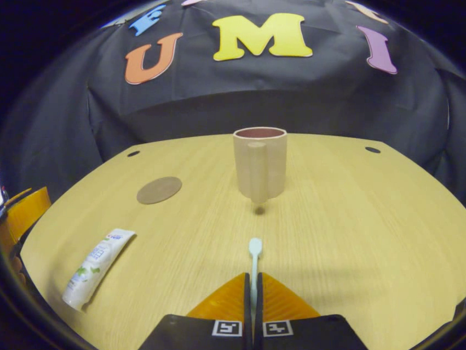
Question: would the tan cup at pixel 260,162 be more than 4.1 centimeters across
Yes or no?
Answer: Yes

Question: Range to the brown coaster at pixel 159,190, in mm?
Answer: 284 millimeters

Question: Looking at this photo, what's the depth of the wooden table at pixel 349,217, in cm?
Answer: 21.0 centimeters

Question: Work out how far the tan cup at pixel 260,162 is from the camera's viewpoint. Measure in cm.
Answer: 19.0 centimeters

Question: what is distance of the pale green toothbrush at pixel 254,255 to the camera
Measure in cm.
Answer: 16.1 centimeters

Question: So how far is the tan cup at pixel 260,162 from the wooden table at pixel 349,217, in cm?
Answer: 14.4 centimeters

